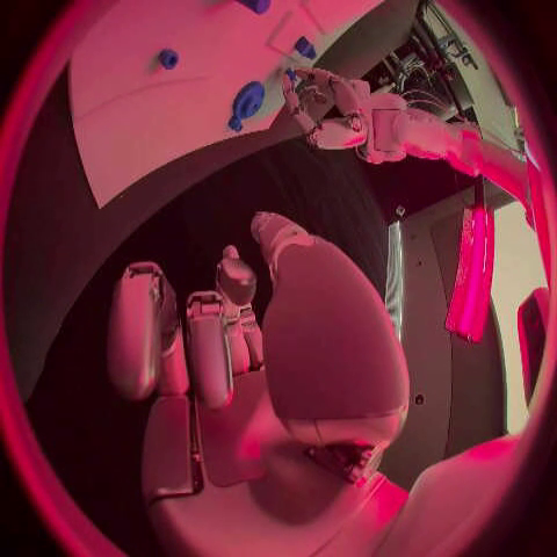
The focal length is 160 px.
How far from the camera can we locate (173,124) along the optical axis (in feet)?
0.431

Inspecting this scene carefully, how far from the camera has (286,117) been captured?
1.196 feet

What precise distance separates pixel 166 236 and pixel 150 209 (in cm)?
5.4

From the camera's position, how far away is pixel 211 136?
20.9 centimetres

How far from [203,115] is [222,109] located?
34 mm

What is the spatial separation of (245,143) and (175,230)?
25.0 cm

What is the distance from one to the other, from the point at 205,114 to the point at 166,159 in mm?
76

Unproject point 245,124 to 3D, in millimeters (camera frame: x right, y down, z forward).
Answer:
(-58, -249, 254)

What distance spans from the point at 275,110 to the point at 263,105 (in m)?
0.063

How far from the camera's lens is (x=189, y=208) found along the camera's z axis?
297 millimetres

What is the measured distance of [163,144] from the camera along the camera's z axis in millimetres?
141

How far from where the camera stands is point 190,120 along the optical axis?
0.485 ft

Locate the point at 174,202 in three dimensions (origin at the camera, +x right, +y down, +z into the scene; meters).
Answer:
(-0.207, -0.126, 0.271)

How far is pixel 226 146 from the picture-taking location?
300 millimetres

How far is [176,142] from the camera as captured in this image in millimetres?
159

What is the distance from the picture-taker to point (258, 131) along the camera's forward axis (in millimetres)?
341

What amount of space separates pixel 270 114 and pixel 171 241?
314 millimetres

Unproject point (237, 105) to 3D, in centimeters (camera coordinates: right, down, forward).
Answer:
(-5.7, -21.4, 17.9)
